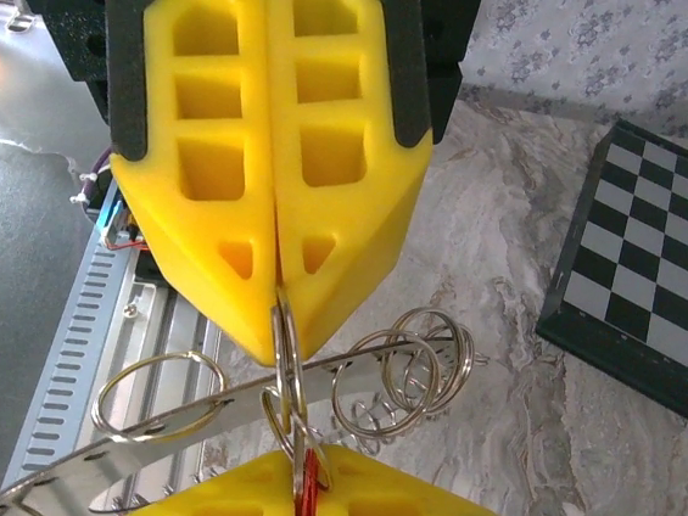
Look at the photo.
Give me the fingertip distance to the red key tag at (307,502).
About 2.3 cm
